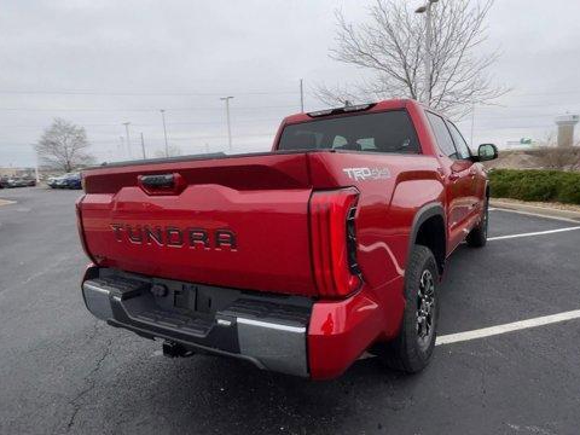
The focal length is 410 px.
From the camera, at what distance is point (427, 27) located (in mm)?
11487

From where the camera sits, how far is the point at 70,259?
276 inches

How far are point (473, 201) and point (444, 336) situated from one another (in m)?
2.07

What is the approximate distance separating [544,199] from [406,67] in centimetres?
619

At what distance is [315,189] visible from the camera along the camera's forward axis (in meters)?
1.84

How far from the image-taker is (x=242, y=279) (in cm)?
210

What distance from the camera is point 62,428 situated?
2.52m

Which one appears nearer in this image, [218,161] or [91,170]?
[218,161]

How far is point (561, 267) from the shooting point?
16.1 feet

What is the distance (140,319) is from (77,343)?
5.39 ft

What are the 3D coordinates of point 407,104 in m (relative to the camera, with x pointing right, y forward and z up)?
(1.01, 3.45, 0.96)

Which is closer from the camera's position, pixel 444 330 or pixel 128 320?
pixel 128 320

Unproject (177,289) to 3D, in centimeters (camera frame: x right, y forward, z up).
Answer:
(-65, 249, -42)

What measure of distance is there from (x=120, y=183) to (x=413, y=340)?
2.05 metres

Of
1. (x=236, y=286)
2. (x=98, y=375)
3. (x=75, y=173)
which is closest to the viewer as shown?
(x=236, y=286)

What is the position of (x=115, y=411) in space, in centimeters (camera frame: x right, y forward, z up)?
(-106, 264, -119)

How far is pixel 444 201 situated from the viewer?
3242 millimetres

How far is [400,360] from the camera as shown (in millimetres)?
2556

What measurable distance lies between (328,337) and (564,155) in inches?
729

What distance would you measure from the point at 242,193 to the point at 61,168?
6107 centimetres

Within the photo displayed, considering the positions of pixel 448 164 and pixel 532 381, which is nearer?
pixel 532 381

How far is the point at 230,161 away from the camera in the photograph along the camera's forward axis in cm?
202

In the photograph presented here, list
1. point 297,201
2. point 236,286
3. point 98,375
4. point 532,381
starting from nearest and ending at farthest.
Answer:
point 297,201 < point 236,286 < point 532,381 < point 98,375
